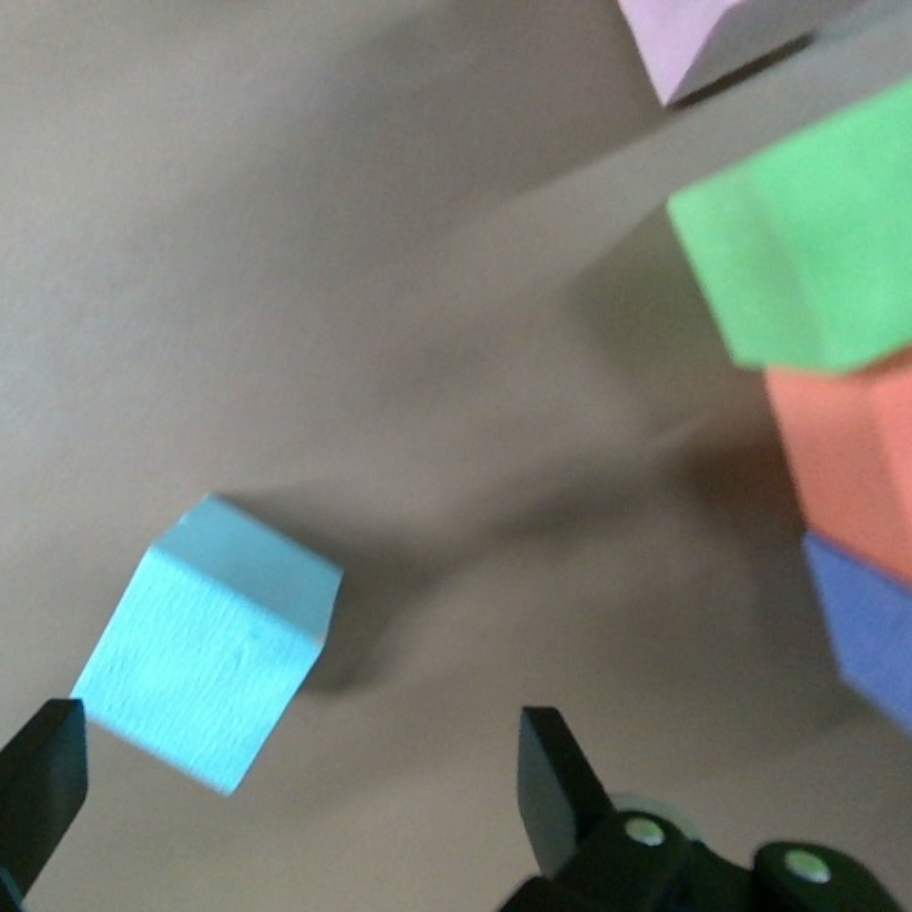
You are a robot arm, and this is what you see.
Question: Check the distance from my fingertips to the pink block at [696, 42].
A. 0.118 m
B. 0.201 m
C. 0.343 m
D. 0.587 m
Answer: B

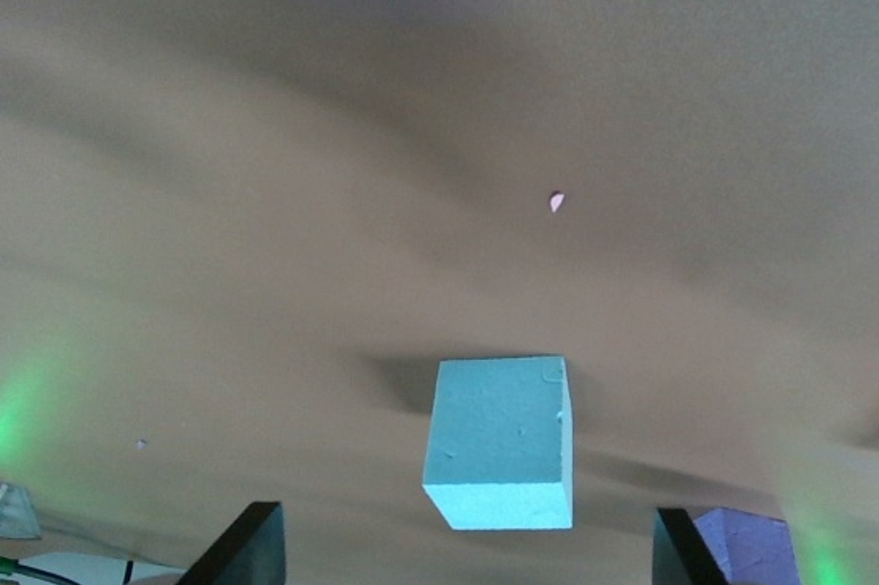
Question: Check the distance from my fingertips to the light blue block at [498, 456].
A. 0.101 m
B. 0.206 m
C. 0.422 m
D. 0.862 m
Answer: A

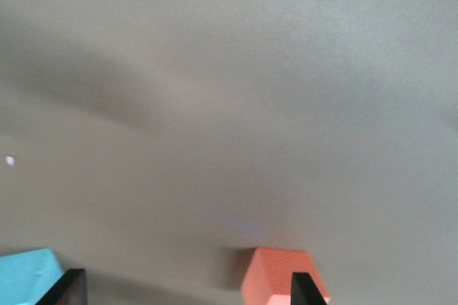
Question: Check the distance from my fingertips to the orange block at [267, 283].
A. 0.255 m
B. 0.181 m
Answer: B

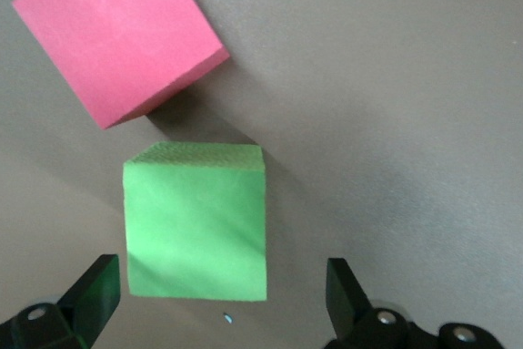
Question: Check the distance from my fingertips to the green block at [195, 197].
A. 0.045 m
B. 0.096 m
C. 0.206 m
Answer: A

